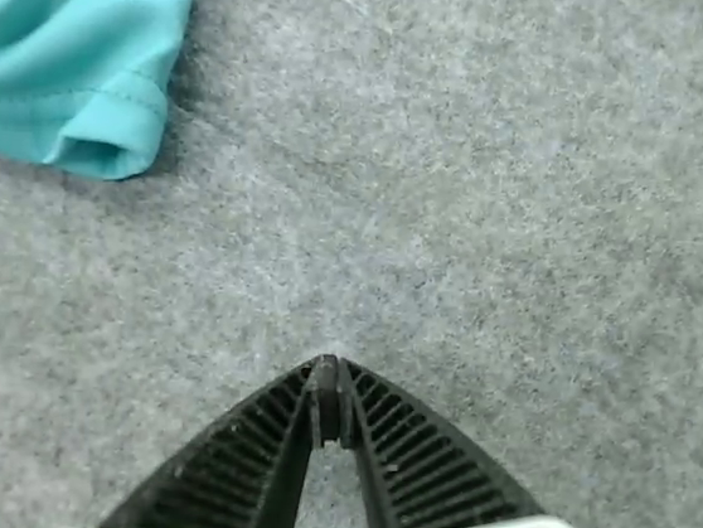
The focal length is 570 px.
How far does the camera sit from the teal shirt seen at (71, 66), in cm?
12.8 centimeters
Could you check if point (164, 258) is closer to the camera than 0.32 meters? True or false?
True
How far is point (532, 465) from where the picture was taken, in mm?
144 millimeters
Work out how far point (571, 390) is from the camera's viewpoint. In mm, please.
146 millimeters
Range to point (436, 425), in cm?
10.2 centimeters
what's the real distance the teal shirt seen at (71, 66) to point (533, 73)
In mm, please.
114 millimeters
